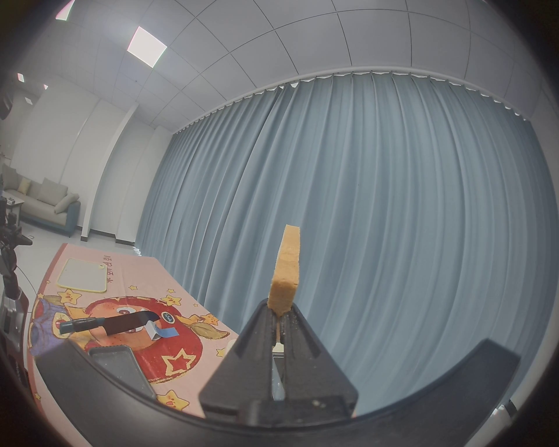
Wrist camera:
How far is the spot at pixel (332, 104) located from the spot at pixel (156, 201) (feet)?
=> 9.9
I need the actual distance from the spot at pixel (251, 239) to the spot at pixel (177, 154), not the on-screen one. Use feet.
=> 8.1
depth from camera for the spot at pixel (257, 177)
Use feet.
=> 4.0
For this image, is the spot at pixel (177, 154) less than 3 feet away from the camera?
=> No
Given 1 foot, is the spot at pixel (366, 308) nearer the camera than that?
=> No
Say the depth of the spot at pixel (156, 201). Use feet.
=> 7.5
